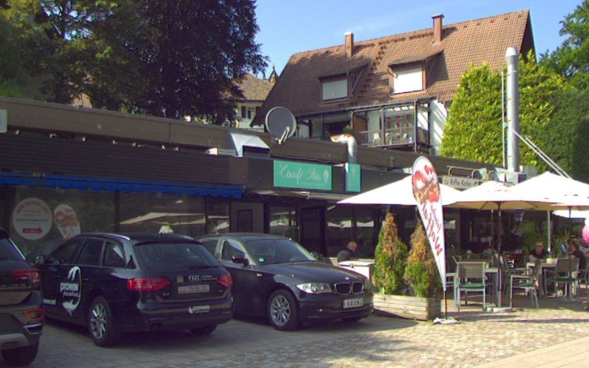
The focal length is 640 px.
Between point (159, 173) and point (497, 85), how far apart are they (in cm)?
2399

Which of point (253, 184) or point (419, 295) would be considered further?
point (253, 184)

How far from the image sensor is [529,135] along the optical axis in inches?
1140

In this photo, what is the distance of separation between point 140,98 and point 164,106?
1.92 m

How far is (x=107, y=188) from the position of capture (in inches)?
470

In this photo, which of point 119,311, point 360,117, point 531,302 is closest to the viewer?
point 119,311

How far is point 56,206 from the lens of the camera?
13.0 m

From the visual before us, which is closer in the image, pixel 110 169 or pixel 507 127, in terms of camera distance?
pixel 110 169

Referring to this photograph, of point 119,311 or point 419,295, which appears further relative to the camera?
point 419,295

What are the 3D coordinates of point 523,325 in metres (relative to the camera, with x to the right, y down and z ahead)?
(3.50, 2.11, 10.07)

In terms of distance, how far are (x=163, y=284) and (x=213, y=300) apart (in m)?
0.72

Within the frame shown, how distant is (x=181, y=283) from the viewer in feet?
24.6

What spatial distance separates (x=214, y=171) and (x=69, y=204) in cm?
412

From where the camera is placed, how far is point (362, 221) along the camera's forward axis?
2149cm

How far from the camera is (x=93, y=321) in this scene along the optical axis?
819 centimetres

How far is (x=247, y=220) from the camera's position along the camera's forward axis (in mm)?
18312

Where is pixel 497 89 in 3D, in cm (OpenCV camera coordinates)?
(988, -441, 3268)

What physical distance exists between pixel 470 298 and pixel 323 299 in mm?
5610

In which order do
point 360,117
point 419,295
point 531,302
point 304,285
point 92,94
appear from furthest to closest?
point 360,117 → point 92,94 → point 531,302 → point 419,295 → point 304,285

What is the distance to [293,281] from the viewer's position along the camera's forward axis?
31.1 feet

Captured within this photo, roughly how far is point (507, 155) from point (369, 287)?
78.3ft

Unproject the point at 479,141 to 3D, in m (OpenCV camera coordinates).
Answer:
(8.96, -1.96, 32.33)

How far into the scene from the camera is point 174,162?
13333 mm
